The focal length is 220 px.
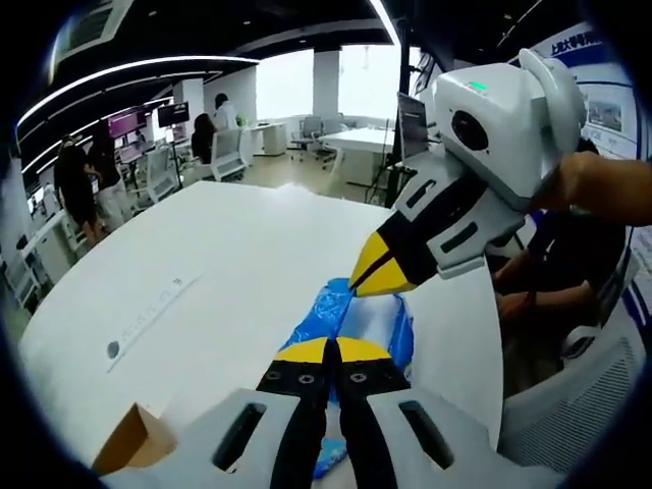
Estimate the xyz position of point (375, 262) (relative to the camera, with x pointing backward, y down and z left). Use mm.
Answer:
(-149, 13, -30)

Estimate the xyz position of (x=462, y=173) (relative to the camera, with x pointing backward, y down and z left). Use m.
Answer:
(-0.116, -0.045, -0.083)

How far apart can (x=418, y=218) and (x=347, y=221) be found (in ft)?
1.372

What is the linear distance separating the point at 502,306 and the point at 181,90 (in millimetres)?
7201

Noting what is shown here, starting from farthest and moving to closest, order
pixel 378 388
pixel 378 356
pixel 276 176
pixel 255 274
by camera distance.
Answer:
pixel 276 176 → pixel 255 274 → pixel 378 356 → pixel 378 388

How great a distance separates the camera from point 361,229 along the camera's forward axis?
1.707 feet

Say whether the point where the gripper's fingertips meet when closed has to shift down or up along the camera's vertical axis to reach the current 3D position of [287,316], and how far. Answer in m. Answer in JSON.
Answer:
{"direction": "down", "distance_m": 0.062}

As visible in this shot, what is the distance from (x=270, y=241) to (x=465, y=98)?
1.506ft

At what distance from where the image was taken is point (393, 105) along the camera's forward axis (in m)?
3.727

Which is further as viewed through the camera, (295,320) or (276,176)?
(276,176)

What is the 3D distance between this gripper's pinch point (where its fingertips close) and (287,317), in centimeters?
20.9

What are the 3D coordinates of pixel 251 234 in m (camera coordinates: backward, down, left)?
(-0.497, -0.020, 0.199)

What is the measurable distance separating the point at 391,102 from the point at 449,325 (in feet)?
15.450

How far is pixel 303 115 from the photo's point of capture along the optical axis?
4.331 meters

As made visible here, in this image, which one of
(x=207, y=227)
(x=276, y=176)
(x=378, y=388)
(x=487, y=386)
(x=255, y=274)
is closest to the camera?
(x=378, y=388)

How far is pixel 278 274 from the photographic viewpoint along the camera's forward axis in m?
0.389

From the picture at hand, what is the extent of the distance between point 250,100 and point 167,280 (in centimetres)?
588.1

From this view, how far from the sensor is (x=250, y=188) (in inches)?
29.60

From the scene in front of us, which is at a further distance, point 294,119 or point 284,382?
point 294,119

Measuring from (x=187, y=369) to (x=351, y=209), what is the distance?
1.801 ft

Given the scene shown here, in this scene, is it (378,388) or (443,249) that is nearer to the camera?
(378,388)

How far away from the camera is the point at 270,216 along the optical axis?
574mm

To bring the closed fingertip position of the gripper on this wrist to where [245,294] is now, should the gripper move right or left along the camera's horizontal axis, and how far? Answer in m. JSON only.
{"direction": "left", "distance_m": 0.150}

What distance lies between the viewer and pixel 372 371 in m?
0.071

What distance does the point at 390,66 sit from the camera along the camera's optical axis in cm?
323.7

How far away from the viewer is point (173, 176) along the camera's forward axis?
78.39 inches

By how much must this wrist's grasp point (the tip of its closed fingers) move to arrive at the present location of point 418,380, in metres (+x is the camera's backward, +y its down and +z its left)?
(-0.100, 0.129, -0.114)
